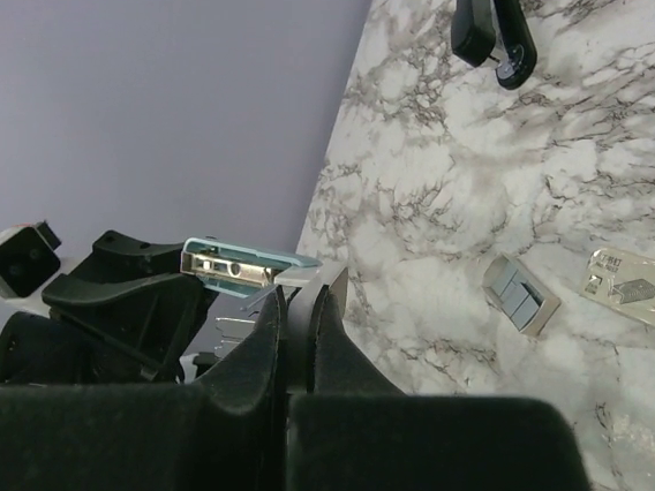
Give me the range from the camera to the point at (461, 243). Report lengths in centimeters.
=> The camera is separated from the point at (461, 243) by 38.9 centimeters.
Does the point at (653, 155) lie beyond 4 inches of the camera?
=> Yes
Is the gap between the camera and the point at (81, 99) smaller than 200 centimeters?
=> Yes
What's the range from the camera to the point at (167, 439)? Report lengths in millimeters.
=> The point at (167, 439) has a depth from the camera of 32 millimeters.
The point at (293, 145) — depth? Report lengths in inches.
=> The point at (293, 145) has a depth from the camera of 31.9 inches.
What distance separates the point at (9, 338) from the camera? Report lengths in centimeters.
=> The point at (9, 338) is at a depth of 35.4 centimeters.
